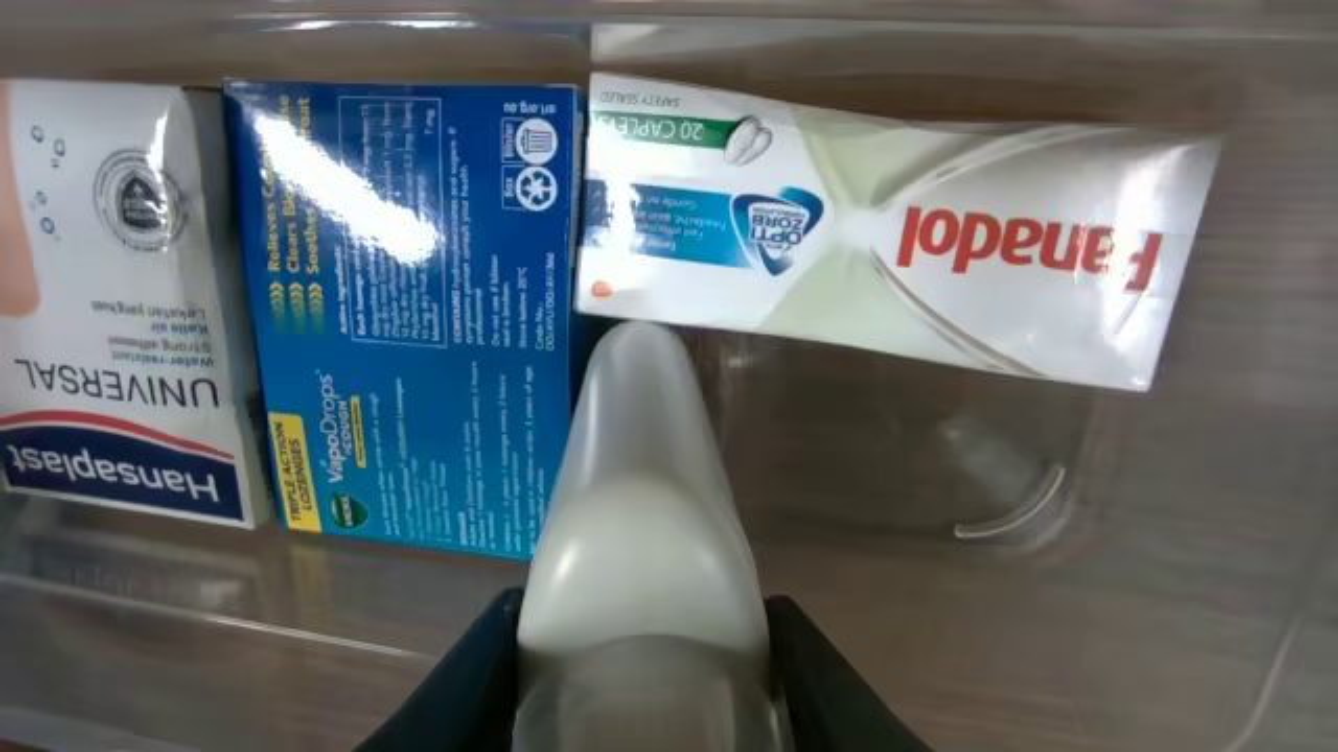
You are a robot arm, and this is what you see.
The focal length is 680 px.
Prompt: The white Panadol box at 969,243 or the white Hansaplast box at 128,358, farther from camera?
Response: The white Hansaplast box

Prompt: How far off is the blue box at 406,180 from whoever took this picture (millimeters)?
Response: 144 mm

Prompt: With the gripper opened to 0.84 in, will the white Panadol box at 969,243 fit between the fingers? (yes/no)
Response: No

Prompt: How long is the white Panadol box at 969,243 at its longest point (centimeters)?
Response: 11.6 cm

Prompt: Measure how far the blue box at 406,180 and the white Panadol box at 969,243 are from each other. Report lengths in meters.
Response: 0.115 m

